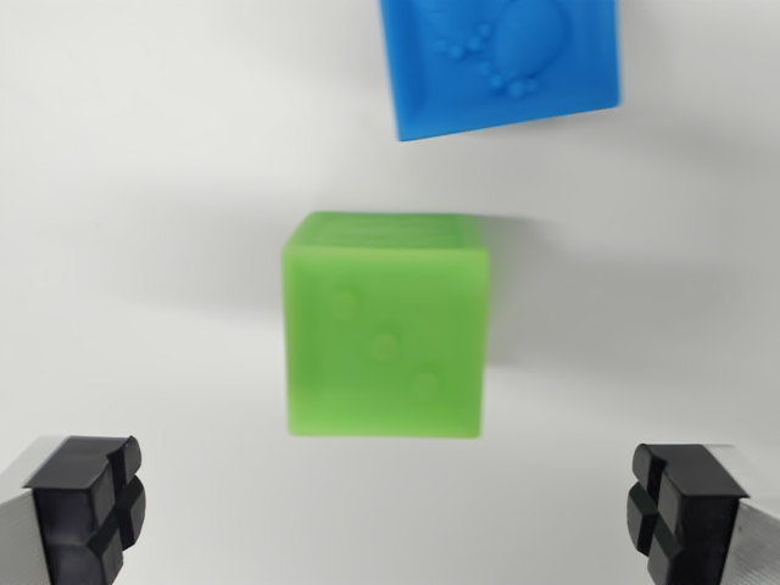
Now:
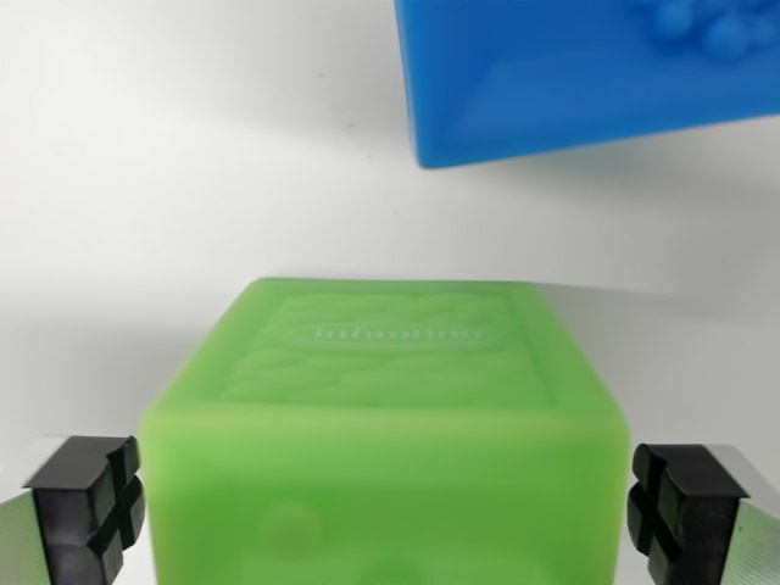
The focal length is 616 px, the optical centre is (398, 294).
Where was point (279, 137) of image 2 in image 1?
[326, 131]
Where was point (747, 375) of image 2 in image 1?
[592, 268]
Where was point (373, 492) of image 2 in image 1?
[380, 285]
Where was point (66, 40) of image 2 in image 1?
[212, 78]
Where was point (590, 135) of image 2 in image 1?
[467, 128]
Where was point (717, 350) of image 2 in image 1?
[574, 253]
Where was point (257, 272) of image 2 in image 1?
[312, 208]
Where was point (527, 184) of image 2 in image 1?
[463, 157]
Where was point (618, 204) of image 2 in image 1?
[514, 168]
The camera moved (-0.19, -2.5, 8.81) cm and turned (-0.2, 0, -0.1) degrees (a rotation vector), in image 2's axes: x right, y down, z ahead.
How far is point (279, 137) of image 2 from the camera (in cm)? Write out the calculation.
In image 1: (326, 131)
Lens distortion: small
Corrected for the turn = (326, 131) rotated by (0.2, 0, 0.1) degrees = (326, 129)
Shift in x = 326 − 279 = 47 px
Pixels from centre = 326 − 398 = -72 px
Depth = (focal length × move right − pixels from centre × move ahead) ÷ shift = (616 × (-0.19) − (-72) × 8.81) ÷ 47 = (-117.04 − (-634.32)) ÷ 47 = 517.28 ÷ 47 = 11.0 cm
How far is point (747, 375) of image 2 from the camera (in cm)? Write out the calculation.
In image 1: (592, 268)
Lens distortion: small
Corrected for the turn = (592, 268) rotated by (0.2, 0, 0.1) degrees = (592, 266)
Shift in x = 592 − 747 = -155 px
Pixels from centre = 592 − 398 = 194 px
Depth = (focal length × move right − pixels from centre × move ahead) ÷ shift = (616 × (-0.19) − 194 × 8.81) ÷ (-155) = (-117.04 − 1709.14) ÷ (-155) = -1826.18 ÷ (-155) = 11.8 cm
